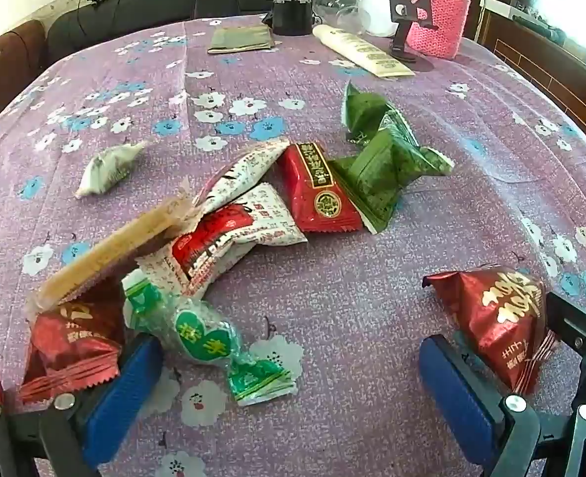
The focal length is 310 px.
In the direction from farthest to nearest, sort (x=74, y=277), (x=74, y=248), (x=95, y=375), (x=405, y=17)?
(x=405, y=17), (x=74, y=248), (x=74, y=277), (x=95, y=375)

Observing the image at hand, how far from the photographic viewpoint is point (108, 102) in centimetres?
23.7

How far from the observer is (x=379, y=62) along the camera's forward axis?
25.8cm

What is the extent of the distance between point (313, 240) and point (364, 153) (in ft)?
0.161

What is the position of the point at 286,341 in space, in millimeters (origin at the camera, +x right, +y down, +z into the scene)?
(-3, 38, 110)

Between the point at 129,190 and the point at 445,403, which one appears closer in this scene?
the point at 445,403

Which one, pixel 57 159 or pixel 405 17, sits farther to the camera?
pixel 405 17

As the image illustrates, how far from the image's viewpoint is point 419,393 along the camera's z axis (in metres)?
0.096

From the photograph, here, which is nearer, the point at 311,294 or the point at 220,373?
the point at 220,373

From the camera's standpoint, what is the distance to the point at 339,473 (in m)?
0.079

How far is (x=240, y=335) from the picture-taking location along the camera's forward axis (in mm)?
110

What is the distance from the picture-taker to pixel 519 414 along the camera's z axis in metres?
0.054

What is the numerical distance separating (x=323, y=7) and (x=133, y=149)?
35.8 centimetres

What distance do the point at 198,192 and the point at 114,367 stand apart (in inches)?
4.13

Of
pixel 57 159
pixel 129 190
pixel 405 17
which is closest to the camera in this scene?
pixel 129 190

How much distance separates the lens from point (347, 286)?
0.408ft

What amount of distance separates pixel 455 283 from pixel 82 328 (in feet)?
0.448

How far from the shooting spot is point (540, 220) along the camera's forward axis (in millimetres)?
151

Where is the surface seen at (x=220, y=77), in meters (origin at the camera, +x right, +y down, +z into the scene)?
(-0.067, -0.152, 0.251)

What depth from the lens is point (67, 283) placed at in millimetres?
91

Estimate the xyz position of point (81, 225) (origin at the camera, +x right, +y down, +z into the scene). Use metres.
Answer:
(-0.121, -0.009, 0.143)

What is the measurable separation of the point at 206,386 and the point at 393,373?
0.228 feet

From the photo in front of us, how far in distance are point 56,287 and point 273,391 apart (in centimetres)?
9.0
